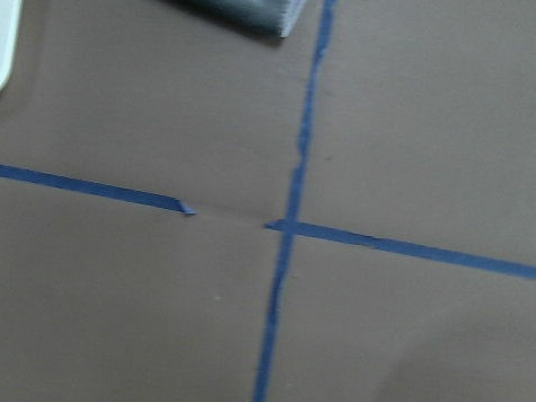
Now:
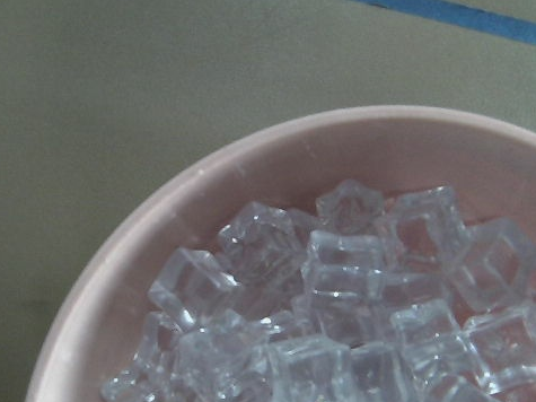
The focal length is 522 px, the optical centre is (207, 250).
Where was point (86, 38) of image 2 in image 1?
[361, 305]
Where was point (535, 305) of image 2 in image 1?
out of view
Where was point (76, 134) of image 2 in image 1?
[358, 362]
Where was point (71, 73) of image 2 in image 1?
[354, 326]
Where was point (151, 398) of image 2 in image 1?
out of view
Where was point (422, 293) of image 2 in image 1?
out of view
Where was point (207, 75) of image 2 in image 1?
[432, 323]
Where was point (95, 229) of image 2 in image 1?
out of view
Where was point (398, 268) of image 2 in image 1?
out of view
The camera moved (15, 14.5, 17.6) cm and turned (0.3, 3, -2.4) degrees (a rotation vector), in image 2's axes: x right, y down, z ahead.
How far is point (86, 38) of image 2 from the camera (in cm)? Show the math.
Match in image 1: (361, 305)
Lens distortion: small
Without the rotation = (361, 305) rotated by (-0.3, -3, 2.4) degrees = (329, 313)
Shift in y = 313 − 38 = 275 px
Pixels from centre = 313 − 250 = 63 px
Depth = (focal length × move down − pixels from centre × move ahead) / shift = (522 × 14.5 − 63 × 17.6) / 275 = (7569 − 1108.8) / 275 = 6460.2 / 275 = 23.5 cm
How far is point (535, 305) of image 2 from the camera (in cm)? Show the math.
Match in image 1: out of view, so can't triangulate
Estimated depth ≈ 18.1 cm
